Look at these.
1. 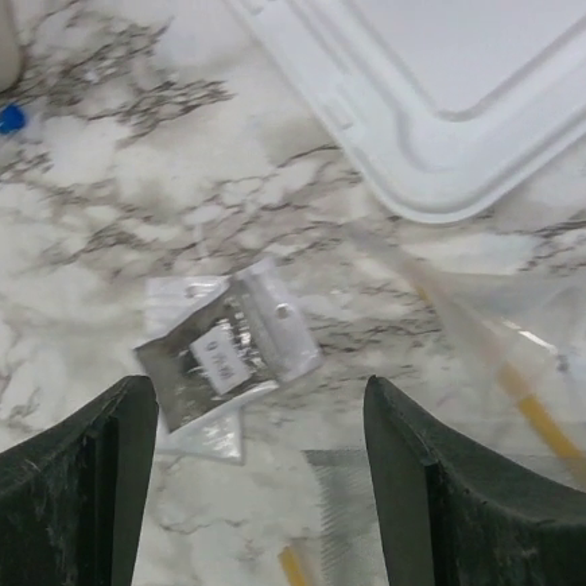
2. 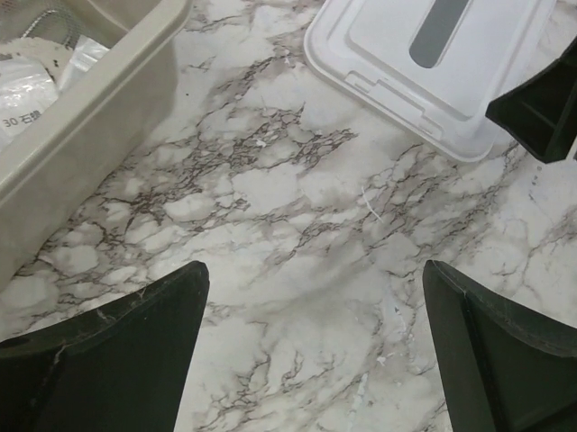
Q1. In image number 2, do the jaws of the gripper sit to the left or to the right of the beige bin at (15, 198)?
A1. right

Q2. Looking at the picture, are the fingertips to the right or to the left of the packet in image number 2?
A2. right

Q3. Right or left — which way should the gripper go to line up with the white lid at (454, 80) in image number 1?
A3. right

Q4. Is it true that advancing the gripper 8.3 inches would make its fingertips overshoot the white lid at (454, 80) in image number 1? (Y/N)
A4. Y

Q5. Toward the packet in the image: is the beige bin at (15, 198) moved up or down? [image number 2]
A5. up

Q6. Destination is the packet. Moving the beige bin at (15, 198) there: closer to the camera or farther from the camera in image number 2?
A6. farther

